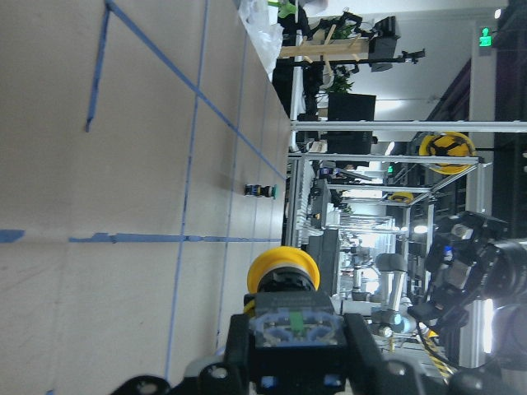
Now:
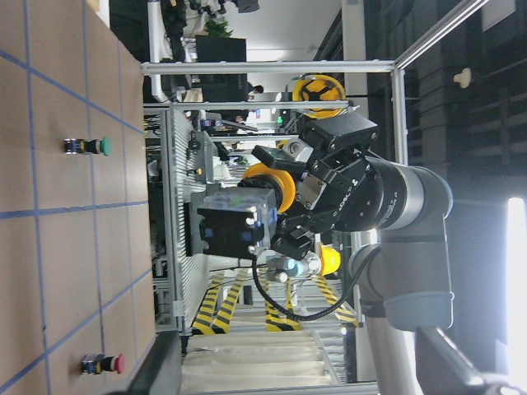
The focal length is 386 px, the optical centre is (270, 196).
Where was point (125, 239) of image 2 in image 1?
hidden
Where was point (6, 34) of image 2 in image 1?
[230, 107]
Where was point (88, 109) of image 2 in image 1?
[259, 161]
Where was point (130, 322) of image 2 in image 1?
hidden
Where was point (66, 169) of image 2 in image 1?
[243, 207]
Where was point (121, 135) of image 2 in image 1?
[273, 181]
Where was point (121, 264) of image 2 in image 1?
hidden
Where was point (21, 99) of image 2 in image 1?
[230, 154]
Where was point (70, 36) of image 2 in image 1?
[258, 105]
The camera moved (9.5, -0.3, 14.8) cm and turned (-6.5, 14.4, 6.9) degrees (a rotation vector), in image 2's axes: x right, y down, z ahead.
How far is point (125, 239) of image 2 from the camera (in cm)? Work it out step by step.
In image 1: hidden, so can't triangulate
Estimated depth ≈ 103.3 cm
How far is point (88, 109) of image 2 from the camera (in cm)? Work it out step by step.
In image 1: (259, 161)
Lens distortion: small
Corrected for the turn = (259, 161) rotated by (6.5, -14.4, -6.9) degrees = (151, 121)
Disparity in x = 151 - 88 = 63 px
Pixels from centre = 151 - 270 = -119 px
Depth = (focal length * move right - pixels from centre * move ahead) / disparity = (386 * 9.5 - (-119) * 14.8) / 63 = (3667 - (-1761.2)) / 63 = 5428.2 / 63 = 86.2 cm
